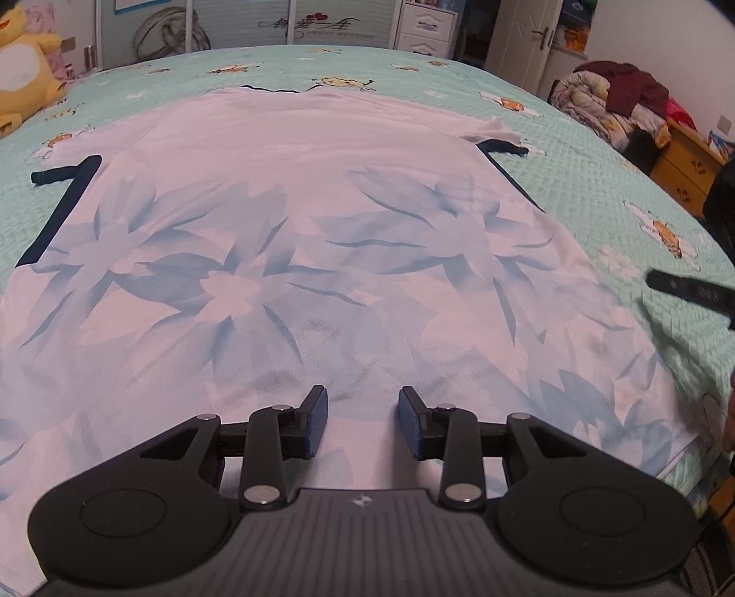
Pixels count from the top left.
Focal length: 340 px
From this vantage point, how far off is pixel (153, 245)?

Estimated at 21.2 cm.

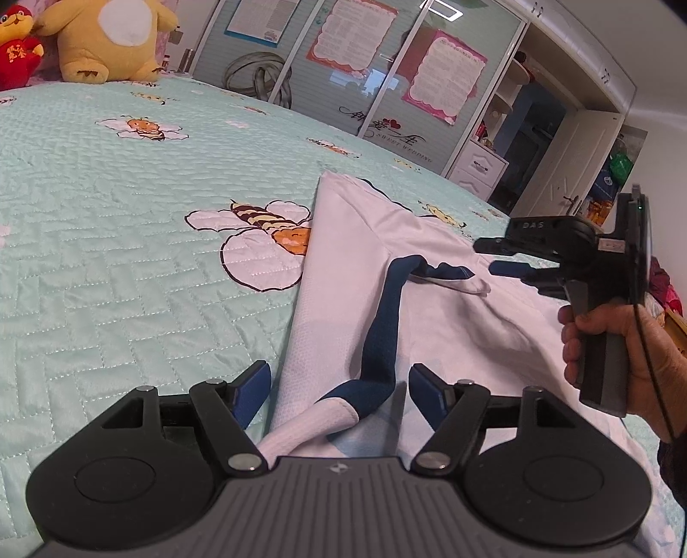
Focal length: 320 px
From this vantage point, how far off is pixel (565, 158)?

Estimated at 226.7 cm.

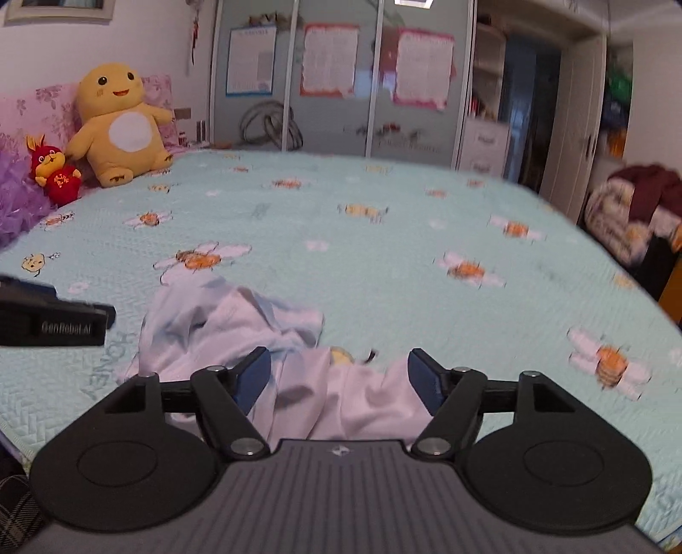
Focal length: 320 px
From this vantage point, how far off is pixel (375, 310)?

Estimated at 46.8 cm.

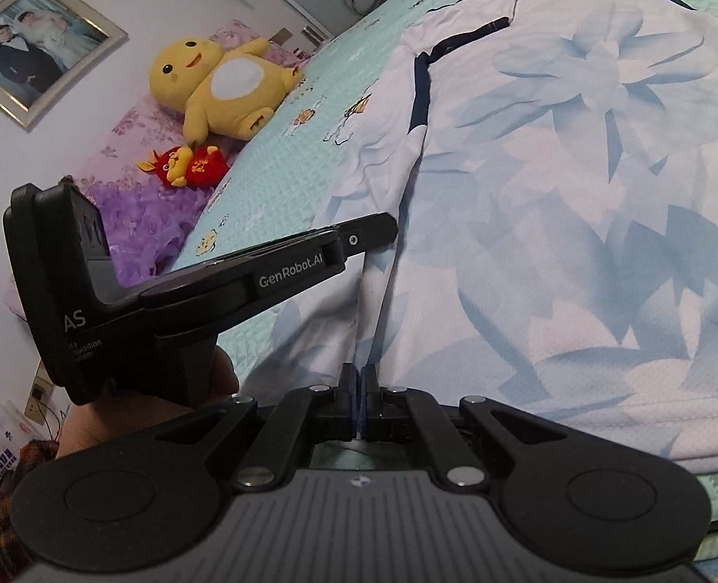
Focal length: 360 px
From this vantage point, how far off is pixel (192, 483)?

Estimated at 4.9 cm.

